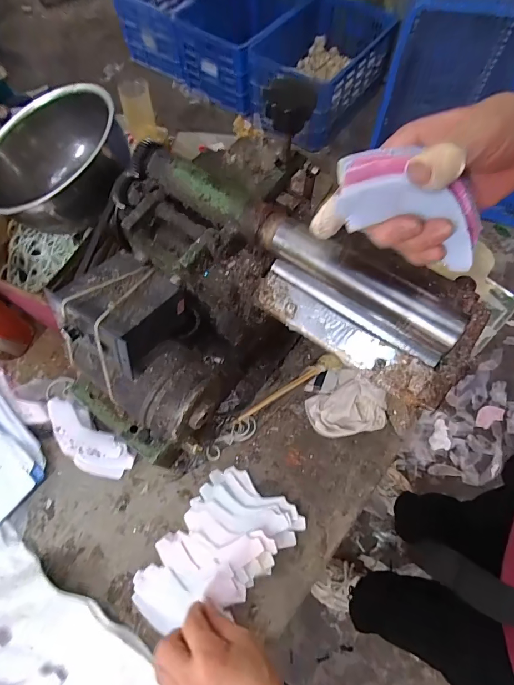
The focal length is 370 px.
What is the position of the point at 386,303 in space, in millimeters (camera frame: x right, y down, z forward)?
(101, -30, 291)

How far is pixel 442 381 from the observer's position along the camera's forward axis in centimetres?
29.7

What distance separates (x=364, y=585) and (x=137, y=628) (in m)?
0.697

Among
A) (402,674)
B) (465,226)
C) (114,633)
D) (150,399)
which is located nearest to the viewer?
(465,226)

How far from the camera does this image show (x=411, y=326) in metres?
0.285

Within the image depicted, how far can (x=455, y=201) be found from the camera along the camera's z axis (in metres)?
0.234

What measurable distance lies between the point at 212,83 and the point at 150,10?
1.208 ft

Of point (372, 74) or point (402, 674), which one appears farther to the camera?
point (372, 74)

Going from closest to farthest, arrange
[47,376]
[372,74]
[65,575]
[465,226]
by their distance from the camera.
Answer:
[465,226] → [65,575] → [47,376] → [372,74]

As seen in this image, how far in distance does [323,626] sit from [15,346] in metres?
1.019

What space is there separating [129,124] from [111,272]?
3.459ft

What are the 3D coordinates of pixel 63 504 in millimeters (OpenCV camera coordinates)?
(-245, 206, 473)

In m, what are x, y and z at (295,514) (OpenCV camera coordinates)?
(0.047, 0.208, 0.453)

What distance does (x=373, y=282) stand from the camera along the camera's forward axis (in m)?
0.293

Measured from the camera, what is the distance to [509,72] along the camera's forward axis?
3.813 feet

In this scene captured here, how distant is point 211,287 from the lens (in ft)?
1.136

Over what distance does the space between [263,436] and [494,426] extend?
1011mm

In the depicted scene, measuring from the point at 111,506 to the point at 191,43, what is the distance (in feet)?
6.180

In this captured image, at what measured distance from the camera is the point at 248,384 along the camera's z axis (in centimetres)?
51.4

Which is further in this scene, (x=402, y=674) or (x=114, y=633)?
(x=402, y=674)

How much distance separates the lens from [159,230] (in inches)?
14.18

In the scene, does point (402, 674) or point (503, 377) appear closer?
point (402, 674)

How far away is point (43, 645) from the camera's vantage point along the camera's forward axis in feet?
1.341
